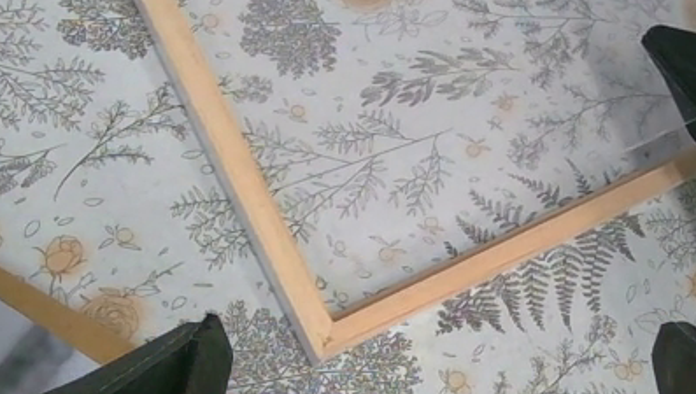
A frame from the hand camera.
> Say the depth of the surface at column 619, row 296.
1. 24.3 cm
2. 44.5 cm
2
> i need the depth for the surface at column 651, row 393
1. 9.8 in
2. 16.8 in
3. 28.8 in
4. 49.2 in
2
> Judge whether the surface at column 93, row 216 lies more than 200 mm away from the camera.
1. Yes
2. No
1
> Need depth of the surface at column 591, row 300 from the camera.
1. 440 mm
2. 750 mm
1
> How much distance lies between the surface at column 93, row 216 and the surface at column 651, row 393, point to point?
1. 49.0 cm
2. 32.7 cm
2
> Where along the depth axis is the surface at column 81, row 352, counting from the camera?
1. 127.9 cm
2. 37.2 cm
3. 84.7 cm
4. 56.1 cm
2
